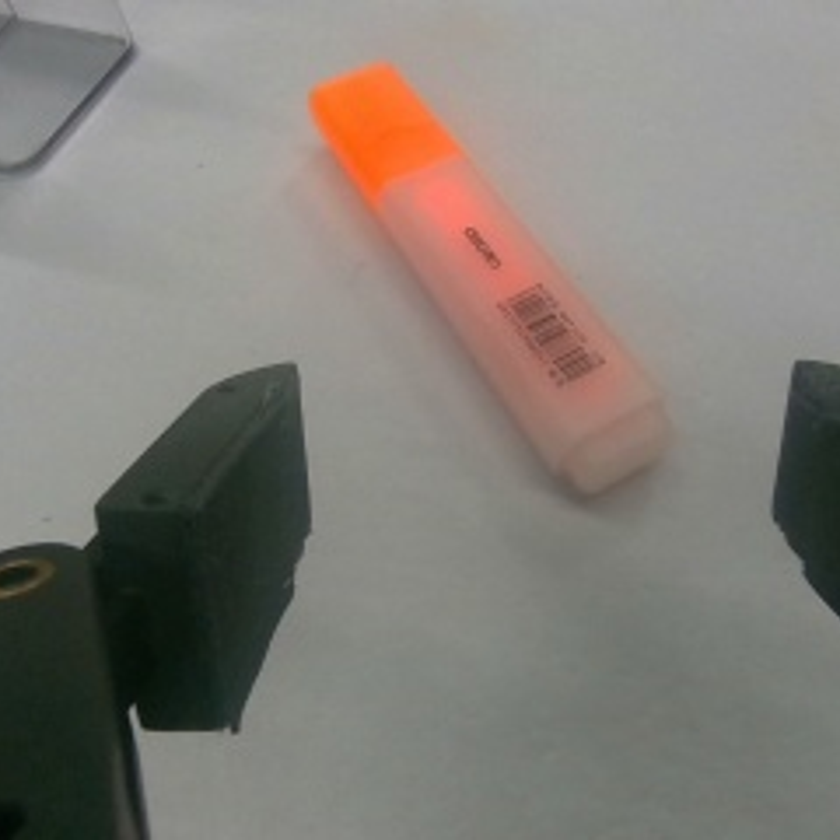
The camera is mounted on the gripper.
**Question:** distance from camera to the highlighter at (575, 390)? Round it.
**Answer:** 14 centimetres

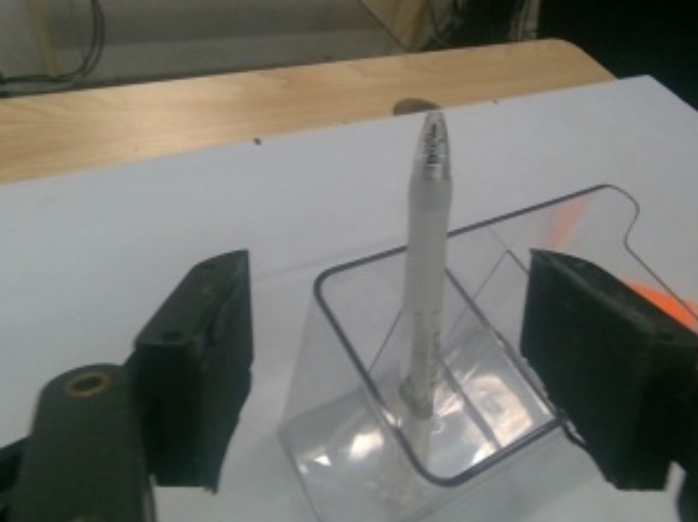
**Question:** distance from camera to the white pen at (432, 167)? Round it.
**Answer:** 13 centimetres

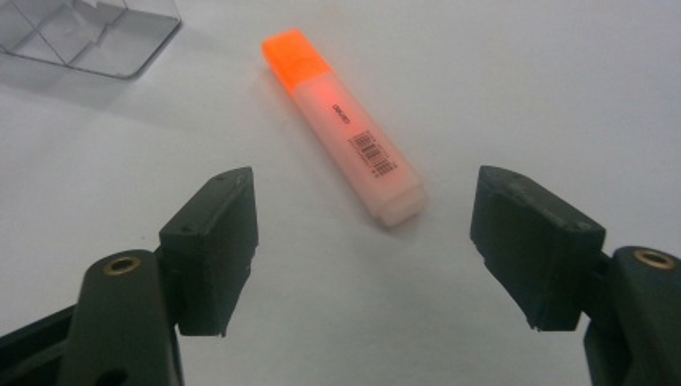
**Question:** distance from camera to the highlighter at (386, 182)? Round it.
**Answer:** 14 centimetres

